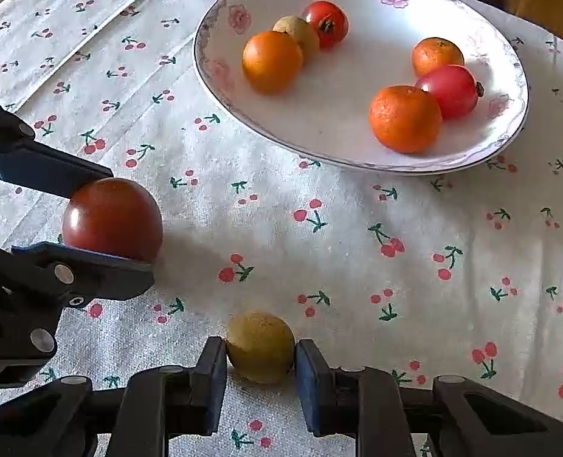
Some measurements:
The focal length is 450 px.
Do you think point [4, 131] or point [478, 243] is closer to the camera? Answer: Point [4, 131].
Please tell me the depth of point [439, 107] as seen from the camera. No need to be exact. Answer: 0.22 m.
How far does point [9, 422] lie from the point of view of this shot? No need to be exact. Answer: 0.07 m.
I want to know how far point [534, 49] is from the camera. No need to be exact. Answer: 0.27 m.
